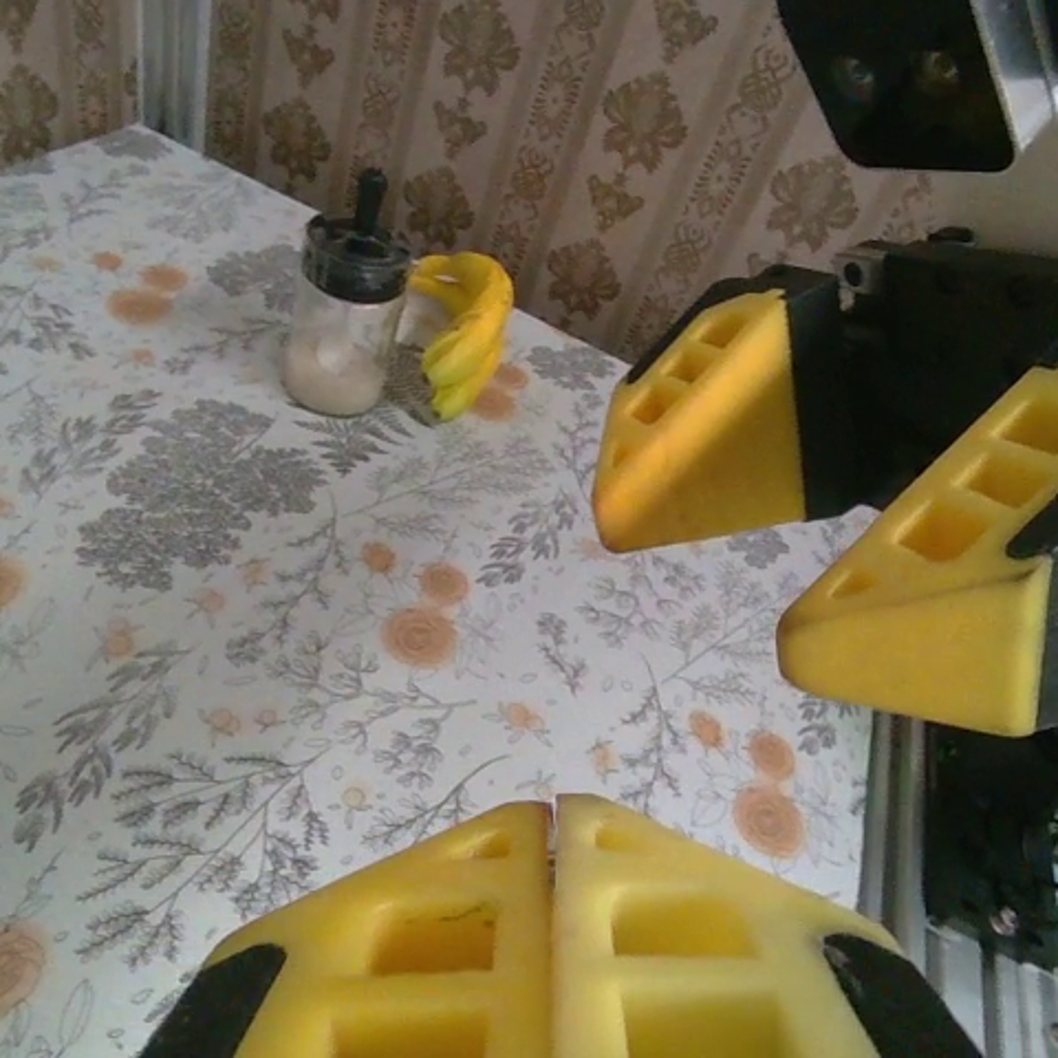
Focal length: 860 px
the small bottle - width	63 mm.
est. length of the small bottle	147 mm.
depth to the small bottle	483 mm.
